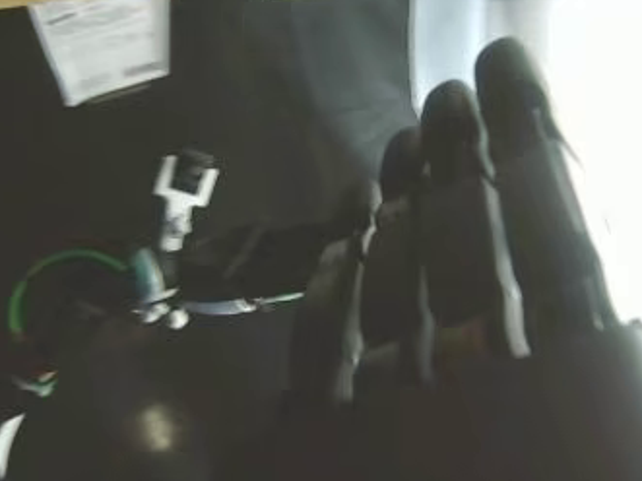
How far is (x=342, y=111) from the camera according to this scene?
77.6 centimetres

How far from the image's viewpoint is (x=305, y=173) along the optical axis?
77.0 cm

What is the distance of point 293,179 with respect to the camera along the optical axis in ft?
2.516

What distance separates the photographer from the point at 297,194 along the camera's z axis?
2.522ft

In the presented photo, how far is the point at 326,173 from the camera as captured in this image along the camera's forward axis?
78.4cm

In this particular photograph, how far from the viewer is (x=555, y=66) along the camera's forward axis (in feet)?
1.733

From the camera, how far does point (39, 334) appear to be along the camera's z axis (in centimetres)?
57.0
